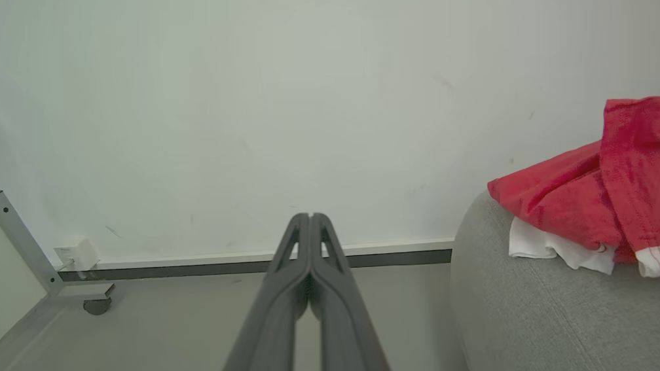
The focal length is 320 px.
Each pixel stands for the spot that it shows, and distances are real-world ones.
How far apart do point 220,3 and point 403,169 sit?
0.48 metres

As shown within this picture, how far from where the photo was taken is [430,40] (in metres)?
0.59

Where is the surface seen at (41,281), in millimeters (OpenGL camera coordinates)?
(-767, -254, -777)

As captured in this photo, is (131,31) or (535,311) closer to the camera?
(535,311)

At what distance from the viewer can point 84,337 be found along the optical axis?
0.75 m

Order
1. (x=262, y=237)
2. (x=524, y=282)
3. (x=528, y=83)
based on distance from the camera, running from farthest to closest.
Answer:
(x=262, y=237), (x=528, y=83), (x=524, y=282)

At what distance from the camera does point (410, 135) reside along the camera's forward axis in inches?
26.35

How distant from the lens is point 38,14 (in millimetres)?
630

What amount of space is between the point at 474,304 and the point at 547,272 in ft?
0.38

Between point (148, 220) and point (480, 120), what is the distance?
84.1 cm

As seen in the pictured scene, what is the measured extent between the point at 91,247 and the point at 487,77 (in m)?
1.11

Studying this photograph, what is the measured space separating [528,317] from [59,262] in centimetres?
117.7

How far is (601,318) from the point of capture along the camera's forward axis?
0.799 feet

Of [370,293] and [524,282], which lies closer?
[524,282]

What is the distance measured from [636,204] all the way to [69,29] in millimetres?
935

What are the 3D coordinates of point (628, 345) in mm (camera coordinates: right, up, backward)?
(210, -112, -220)

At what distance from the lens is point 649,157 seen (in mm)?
252

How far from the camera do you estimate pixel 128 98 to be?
2.274 ft

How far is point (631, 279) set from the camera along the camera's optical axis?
0.26m

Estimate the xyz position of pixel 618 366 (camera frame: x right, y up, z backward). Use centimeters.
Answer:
(19.9, -12.5, -21.4)

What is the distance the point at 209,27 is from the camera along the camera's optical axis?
61.4 cm

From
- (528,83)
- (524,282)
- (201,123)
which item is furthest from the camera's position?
(201,123)

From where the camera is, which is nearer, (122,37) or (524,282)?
(524,282)
